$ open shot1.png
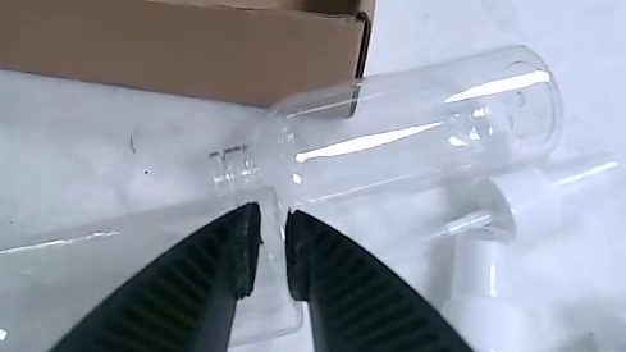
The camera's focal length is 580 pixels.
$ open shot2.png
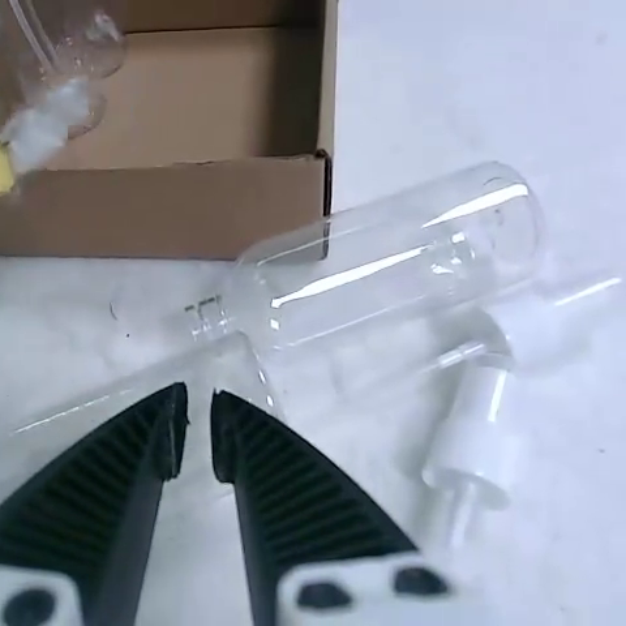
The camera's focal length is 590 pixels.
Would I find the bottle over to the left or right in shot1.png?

Right.

